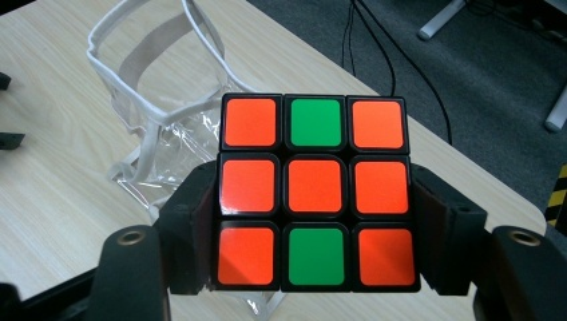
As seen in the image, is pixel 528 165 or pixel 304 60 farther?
pixel 528 165

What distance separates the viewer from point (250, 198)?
81 millimetres

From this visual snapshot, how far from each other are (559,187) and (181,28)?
162.5 centimetres

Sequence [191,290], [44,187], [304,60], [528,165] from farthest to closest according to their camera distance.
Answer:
[528,165] → [304,60] → [44,187] → [191,290]

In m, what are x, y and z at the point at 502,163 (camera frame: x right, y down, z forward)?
(0.950, 0.016, 1.250)

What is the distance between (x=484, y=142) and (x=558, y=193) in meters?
0.355

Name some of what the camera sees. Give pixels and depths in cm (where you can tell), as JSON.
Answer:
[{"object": "cube", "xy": [314, 193], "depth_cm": 8.1}, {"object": "bag", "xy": [157, 100]}]

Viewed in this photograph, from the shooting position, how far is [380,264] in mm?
76

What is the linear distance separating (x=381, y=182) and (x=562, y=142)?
180.6 cm

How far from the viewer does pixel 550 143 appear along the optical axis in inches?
52.68

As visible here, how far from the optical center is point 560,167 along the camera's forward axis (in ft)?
4.233

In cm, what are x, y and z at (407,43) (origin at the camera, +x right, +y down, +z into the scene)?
(63.5, -59.7, 147.8)

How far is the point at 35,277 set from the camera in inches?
11.51

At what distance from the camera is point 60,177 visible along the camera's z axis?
0.335 metres

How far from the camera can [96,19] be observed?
43.3 cm

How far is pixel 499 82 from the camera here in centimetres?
145.5

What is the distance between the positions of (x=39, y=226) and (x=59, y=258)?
44 millimetres

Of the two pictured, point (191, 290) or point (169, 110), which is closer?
point (191, 290)
